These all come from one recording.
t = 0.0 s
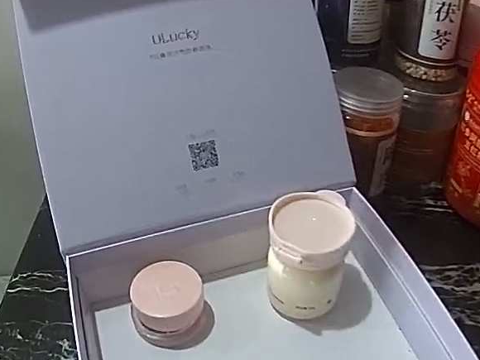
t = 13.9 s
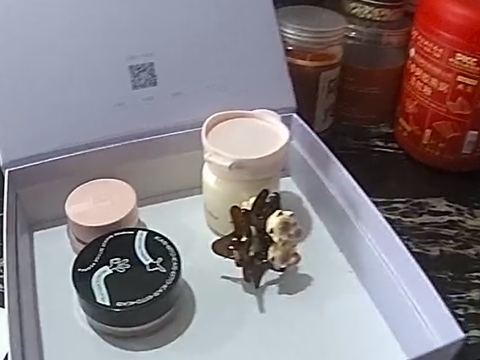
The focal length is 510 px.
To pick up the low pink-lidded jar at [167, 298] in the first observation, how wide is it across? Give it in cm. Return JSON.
{"answer_cm": 5.3}

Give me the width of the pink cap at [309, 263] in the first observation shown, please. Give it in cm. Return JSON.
{"answer_cm": 5.7}

